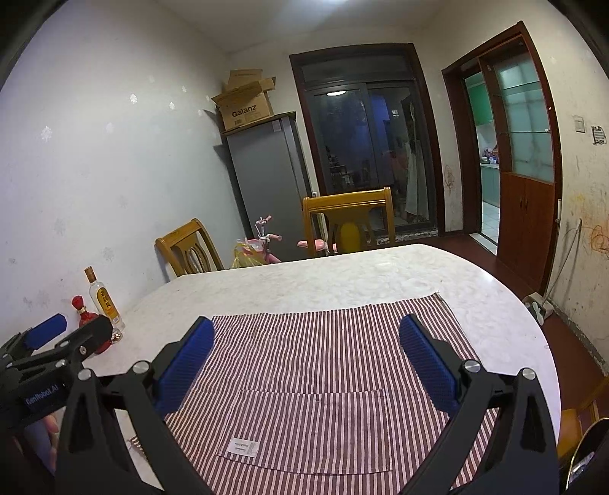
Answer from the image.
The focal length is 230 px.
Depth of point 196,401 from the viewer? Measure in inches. approximately 13.5 inches
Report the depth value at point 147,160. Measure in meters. approximately 0.970 meters
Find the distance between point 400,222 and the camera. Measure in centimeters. approximately 295.0 centimeters
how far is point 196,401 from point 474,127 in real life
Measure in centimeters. approximately 337.0 centimeters
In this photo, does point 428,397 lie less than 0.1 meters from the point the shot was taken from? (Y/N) N
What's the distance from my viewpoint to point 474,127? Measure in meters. approximately 2.031 meters
